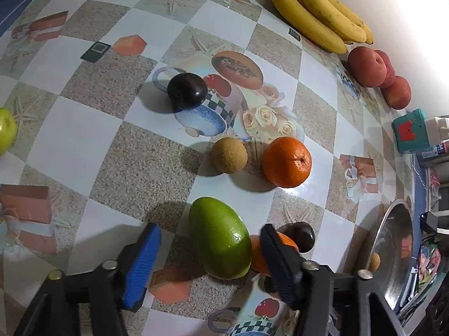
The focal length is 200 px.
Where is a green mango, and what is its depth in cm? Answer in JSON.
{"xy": [220, 238], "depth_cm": 10.8}
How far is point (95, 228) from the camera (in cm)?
11.7
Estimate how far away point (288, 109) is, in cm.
17.7
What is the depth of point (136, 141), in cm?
13.5
